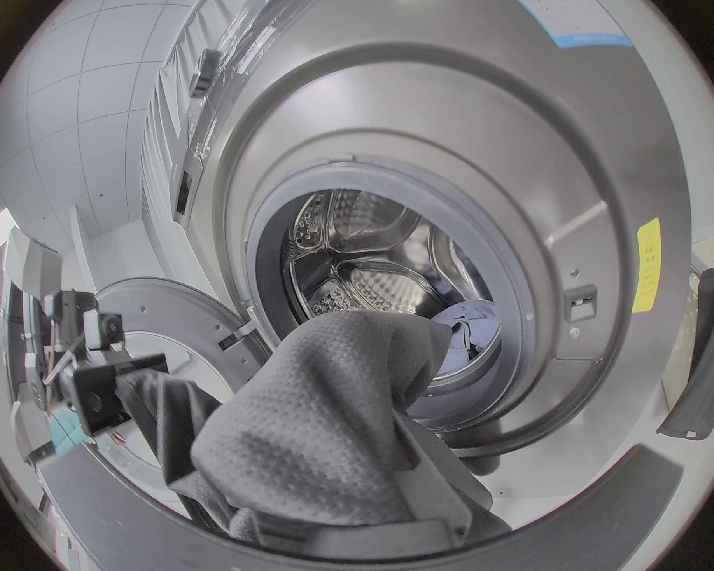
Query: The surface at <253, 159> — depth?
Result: 6.5 in
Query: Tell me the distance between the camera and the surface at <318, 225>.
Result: 19.7 in
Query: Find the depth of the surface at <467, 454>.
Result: 7.9 in
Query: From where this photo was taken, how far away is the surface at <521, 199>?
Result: 3.3 in
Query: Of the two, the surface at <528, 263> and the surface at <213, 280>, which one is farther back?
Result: the surface at <213, 280>
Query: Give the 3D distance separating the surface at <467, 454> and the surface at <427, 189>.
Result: 12.5 in
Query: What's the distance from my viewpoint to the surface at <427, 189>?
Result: 4.0 in
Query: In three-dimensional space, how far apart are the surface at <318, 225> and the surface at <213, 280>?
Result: 11.1 in
